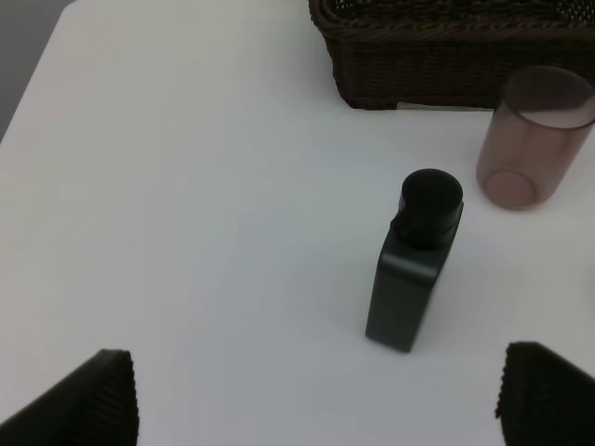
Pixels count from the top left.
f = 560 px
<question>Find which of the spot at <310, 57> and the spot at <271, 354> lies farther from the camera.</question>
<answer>The spot at <310, 57></answer>
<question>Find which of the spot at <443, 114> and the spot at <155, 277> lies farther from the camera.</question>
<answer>The spot at <443, 114></answer>
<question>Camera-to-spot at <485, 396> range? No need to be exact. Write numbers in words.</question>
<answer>Thirty-six centimetres</answer>
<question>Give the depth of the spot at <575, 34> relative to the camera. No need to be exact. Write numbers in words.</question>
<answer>Forty-one centimetres</answer>
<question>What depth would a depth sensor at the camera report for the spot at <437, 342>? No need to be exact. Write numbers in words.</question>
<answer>Thirty-nine centimetres</answer>
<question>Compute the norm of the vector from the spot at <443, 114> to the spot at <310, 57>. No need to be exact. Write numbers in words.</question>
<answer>Fourteen centimetres</answer>
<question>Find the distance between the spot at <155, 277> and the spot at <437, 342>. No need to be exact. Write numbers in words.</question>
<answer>Twenty-one centimetres</answer>
